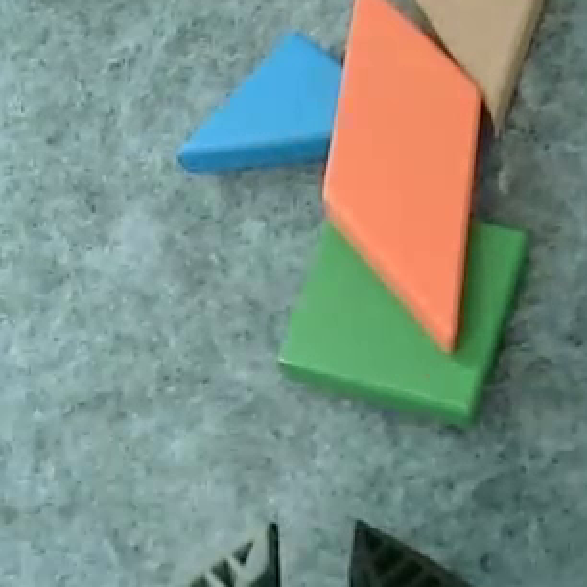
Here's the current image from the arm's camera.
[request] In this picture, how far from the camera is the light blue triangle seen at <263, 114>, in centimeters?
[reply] That's 15.2 cm.
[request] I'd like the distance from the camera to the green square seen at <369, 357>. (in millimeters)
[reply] The depth is 139 mm.
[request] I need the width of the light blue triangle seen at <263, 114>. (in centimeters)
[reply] Probably around 2.6 cm.
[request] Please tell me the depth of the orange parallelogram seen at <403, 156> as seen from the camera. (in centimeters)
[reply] 14.5 cm or so.
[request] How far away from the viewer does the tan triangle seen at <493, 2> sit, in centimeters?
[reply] Maybe 15.1 cm.
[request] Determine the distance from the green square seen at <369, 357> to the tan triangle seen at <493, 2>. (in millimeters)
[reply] Straight line: 67 mm.
